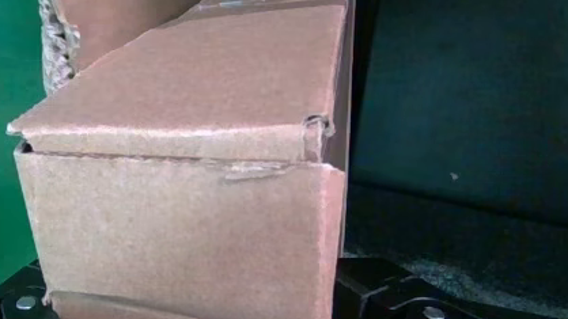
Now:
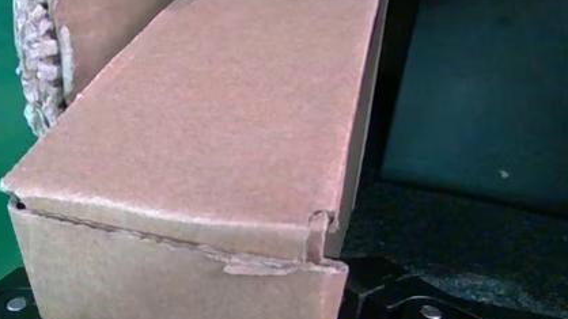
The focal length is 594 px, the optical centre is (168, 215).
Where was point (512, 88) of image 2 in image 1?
[456, 103]
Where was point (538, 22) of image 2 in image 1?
[472, 47]
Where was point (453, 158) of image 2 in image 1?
[411, 163]
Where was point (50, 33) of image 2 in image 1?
[67, 74]
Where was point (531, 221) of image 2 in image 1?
[480, 217]
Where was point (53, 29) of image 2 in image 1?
[69, 71]
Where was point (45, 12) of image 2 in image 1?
[63, 59]
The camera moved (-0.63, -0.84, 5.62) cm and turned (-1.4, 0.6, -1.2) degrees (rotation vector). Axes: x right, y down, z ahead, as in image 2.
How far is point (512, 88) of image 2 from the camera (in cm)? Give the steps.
Same point in image 1: (456, 103)
Lens distortion: small
Corrected for the turn = (456, 103) rotated by (1.4, -0.6, 1.2) degrees = (452, 95)
Parallax in x = 452 − 512 = -60 px
Pixels from centre = 452 − 168 = 284 px
Depth = (focal length × move right − pixels from centre × move ahead) / parallax = (594 × (-0.63) − 284 × 5.62) / (-60) = (-374.22 − 1596.08) / (-60) = -1970.3 / (-60) = 32.8 cm
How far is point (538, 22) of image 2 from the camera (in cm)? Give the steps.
Same point in image 1: (472, 47)
Lens distortion: small
Corrected for the turn = (472, 47) rotated by (1.4, -0.6, 1.2) degrees = (470, 39)
Parallax in x = 470 − 538 = -68 px
Pixels from centre = 470 − 168 = 302 px
Depth = (focal length × move right − pixels from centre × move ahead) / parallax = (594 × (-0.63) − 302 × 5.62) / (-68) = (-374.22 − 1697.24) / (-68) = -2071.46 / (-68) = 30.5 cm
